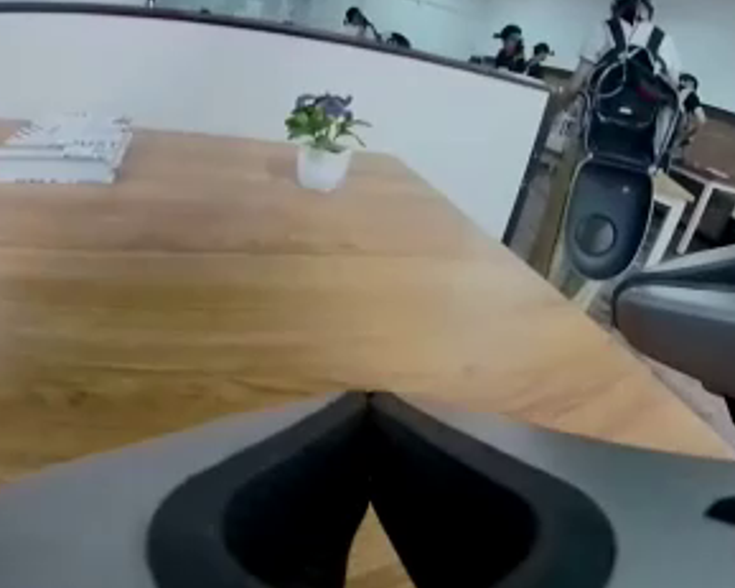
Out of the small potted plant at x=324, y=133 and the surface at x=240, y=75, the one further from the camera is the surface at x=240, y=75.
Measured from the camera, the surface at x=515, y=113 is ninety centimetres away.
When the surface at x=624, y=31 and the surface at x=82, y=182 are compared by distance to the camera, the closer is the surface at x=82, y=182.
